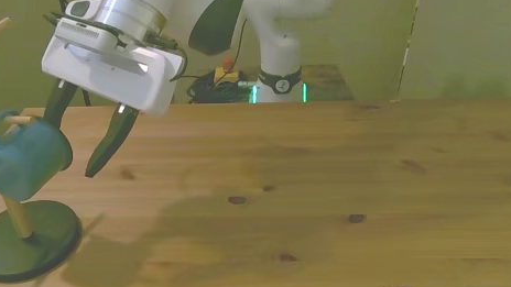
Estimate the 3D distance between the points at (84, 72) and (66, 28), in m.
0.072
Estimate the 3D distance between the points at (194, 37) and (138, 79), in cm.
14.3
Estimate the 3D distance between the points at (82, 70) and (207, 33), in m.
0.181
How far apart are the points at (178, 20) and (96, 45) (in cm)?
12.7
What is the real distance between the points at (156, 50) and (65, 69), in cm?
13.3
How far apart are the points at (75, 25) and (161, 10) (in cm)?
11.6
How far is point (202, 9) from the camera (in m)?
0.609
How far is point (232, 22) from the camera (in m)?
0.616
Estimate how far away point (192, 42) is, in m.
0.635
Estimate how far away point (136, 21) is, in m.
0.530
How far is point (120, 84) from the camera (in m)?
0.528
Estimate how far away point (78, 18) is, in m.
0.559
